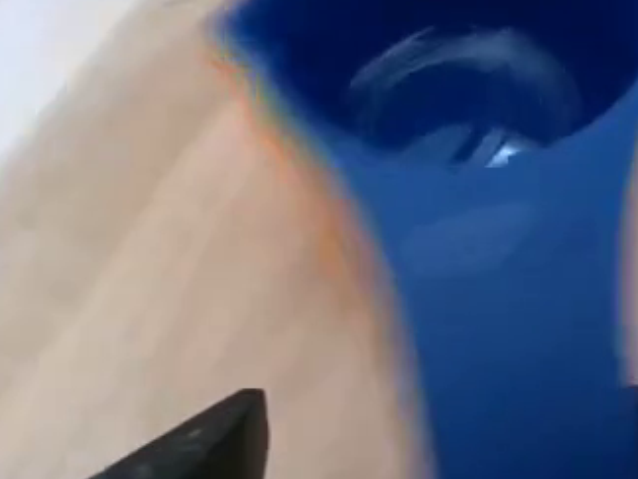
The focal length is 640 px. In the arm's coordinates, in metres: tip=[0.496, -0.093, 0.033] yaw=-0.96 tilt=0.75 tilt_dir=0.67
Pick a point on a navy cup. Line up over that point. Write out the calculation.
Navy cup: pixel (471, 83)
Spot straight below the gripper: (446, 419)
Gap right in the image ≈ 0.009 m
Gap up in the image ≈ 0.084 m
Image right, in the arm's axes = (cos(yaw), sin(yaw)) = (cos(-0.96), sin(-0.96)) = (0.574, -0.819)
Image up, in the arm's axes = (-sin(yaw), cos(yaw)) = (0.819, 0.574)
Move = gap right * image right + gap up * image up = 0.009 * (0.574, -0.819) + 0.084 * (0.819, 0.574) = (0.074, 0.041) m
Target = tip + move = (0.496, -0.093) + (0.074, 0.041) = (0.570, -0.052) m
Length of the move = sqrt(0.074^2 + 0.041^2) = 0.085 m
Already lined up (within 0.02 m)? 0.085 >= 0.02, so no
